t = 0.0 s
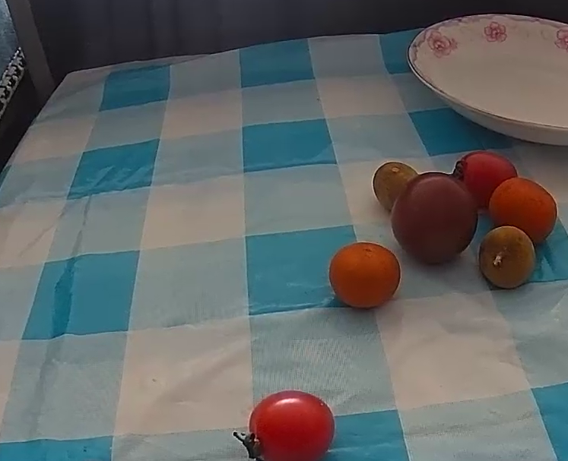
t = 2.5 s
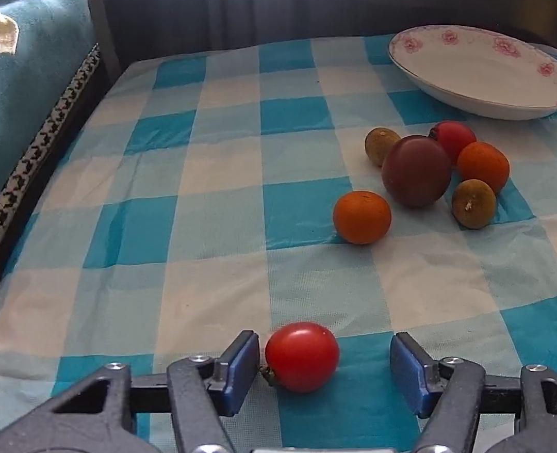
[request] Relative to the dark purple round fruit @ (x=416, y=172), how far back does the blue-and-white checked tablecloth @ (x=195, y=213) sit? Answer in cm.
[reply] 3.0 cm
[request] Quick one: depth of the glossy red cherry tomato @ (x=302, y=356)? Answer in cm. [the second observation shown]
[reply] 13.5 cm
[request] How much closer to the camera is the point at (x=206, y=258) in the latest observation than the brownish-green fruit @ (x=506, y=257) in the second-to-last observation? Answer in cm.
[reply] 3.5 cm
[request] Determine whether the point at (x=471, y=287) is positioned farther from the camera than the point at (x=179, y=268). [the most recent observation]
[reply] no
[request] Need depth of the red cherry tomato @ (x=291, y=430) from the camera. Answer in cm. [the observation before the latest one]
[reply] 17.5 cm
